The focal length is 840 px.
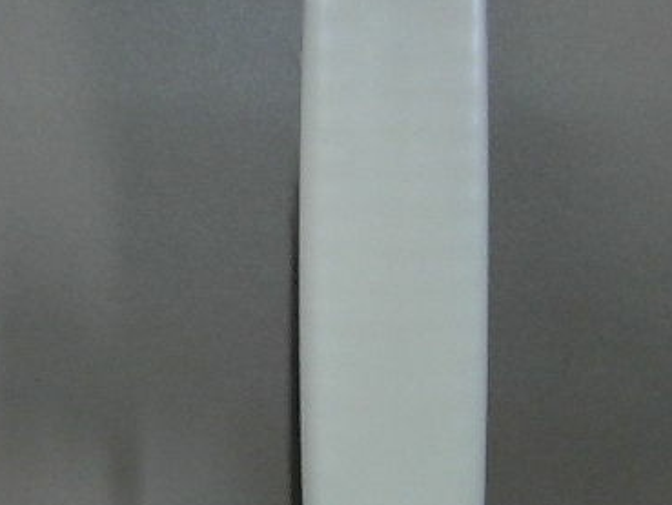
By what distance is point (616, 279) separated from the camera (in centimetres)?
23.4

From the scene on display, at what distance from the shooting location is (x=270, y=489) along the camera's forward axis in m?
0.227

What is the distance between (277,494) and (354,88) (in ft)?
0.368

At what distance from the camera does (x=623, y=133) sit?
0.775 ft

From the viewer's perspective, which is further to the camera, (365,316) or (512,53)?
(512,53)

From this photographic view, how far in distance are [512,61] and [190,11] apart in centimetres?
8.8

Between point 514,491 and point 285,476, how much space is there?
0.206 feet

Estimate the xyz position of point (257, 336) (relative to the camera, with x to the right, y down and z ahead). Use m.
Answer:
(-0.021, 0.023, 0.229)

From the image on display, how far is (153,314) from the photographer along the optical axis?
22.8 centimetres

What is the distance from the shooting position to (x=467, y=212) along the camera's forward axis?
0.606 ft

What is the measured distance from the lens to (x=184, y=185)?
9.05 inches

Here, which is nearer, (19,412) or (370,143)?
(370,143)

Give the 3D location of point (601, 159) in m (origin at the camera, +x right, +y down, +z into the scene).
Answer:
(0.071, -0.025, 0.236)

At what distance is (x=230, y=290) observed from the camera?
0.230 m

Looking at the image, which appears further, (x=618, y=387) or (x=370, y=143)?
(x=618, y=387)

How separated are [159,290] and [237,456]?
50 millimetres

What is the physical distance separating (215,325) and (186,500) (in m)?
0.049

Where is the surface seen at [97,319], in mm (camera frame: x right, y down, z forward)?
(-66, 18, 227)

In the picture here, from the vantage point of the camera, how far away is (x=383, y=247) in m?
0.182

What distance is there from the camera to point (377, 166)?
183 millimetres

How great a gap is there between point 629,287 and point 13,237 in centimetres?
16.8
